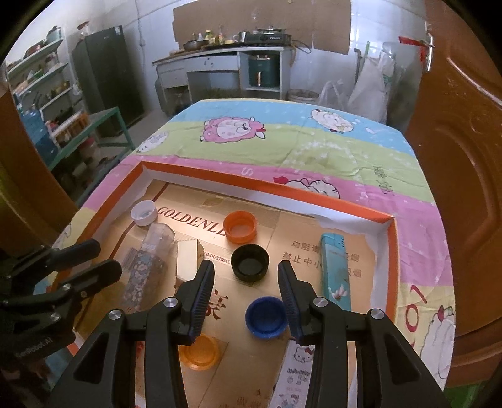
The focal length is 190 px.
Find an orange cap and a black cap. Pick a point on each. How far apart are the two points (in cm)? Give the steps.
Orange cap: pixel (239, 224), depth ≈ 18.2 cm
Black cap: pixel (250, 258), depth ≈ 15.5 cm
Offset in the image plane ≈ 2.8 cm
Depth offset = 18.2 - 15.5 = 2.7 cm
Distance = sqrt(offset in the image plane^2 + depth offset^2) = sqrt(2.8^2 + 2.7^2) = 3.9 cm
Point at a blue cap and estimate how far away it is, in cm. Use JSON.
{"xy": [265, 315], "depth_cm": 12.3}
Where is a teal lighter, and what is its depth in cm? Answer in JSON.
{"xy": [335, 266], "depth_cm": 13.9}
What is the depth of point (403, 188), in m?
0.209
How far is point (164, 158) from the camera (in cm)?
27.6
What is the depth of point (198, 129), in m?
0.329
